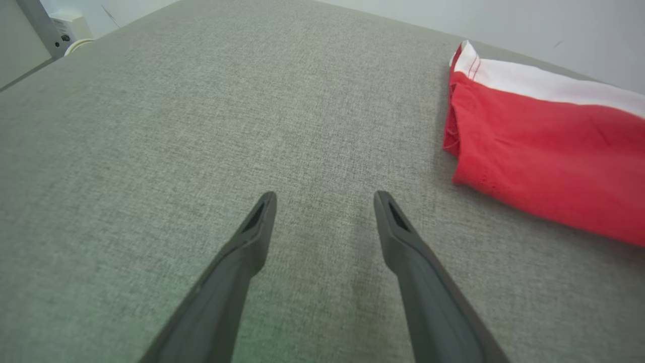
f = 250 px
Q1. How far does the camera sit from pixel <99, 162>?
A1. Looks like 123 mm.

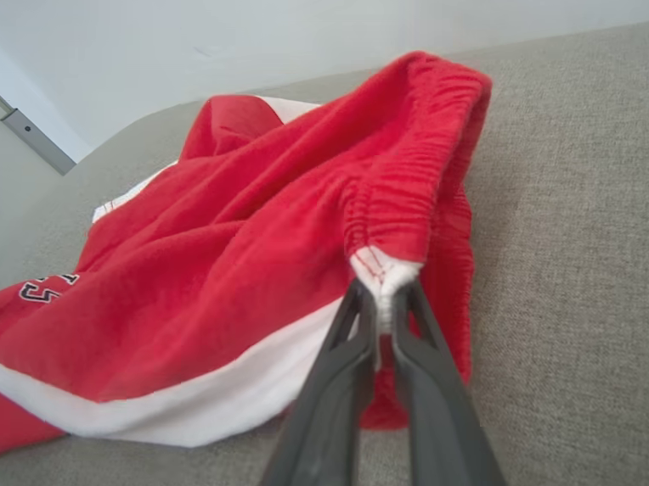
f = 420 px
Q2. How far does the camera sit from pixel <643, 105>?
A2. Looks like 146 mm.

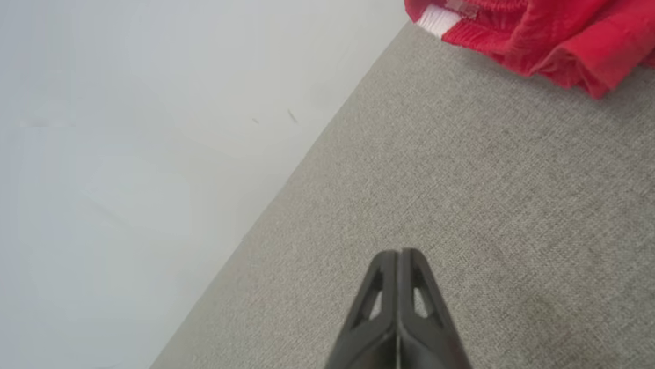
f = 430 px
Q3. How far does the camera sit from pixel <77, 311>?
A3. Looks like 704 mm.

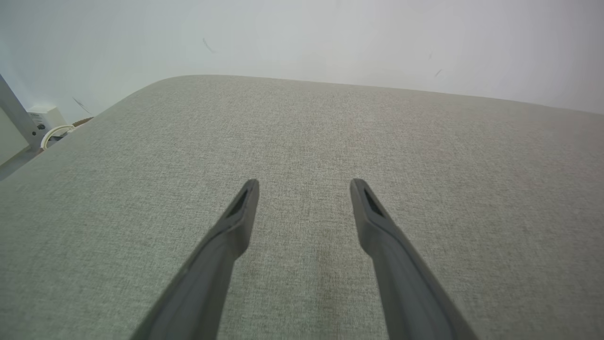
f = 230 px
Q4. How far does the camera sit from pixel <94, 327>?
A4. Looks like 124 mm.

